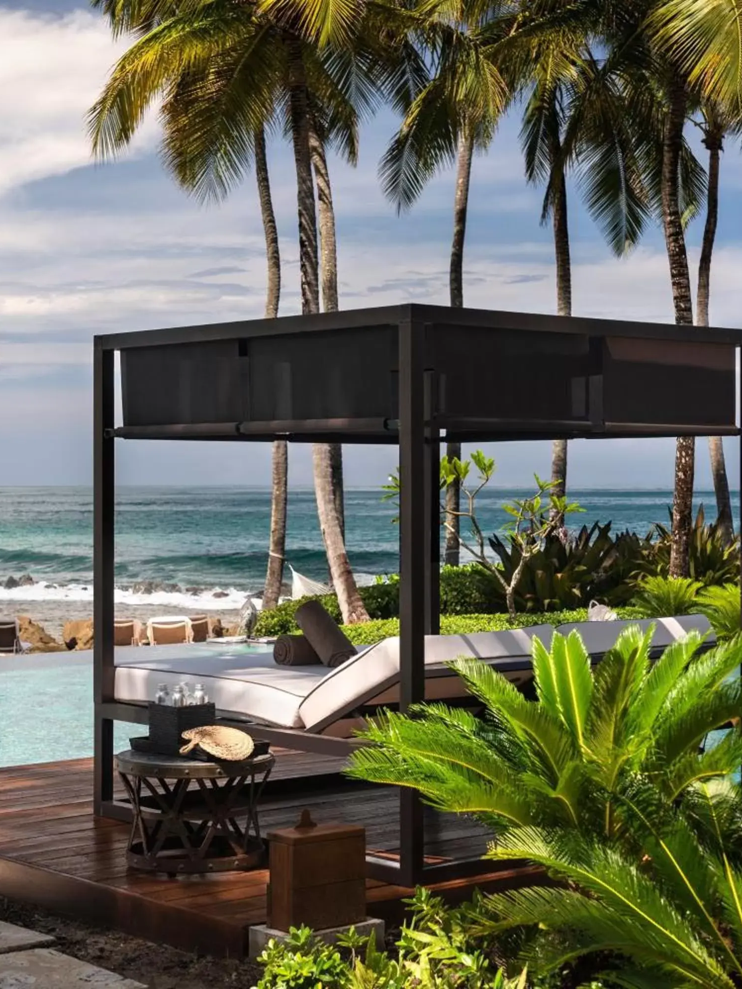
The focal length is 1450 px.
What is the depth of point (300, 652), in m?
6.56
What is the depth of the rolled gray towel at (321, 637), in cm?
654.3
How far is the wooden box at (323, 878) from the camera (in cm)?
416.0
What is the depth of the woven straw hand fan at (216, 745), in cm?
492.2
